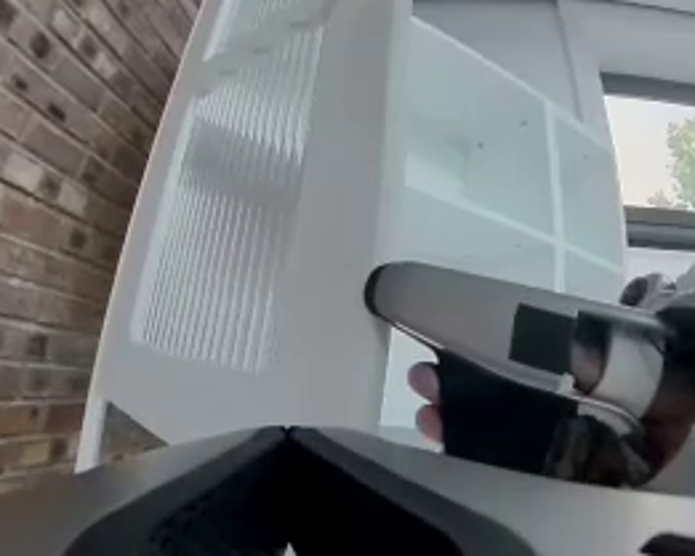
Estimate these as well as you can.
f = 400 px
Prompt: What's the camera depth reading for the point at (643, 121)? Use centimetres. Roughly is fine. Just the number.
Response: 153

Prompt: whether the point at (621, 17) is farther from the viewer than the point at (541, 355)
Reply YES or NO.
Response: YES.

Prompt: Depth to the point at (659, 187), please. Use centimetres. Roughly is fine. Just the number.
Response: 148

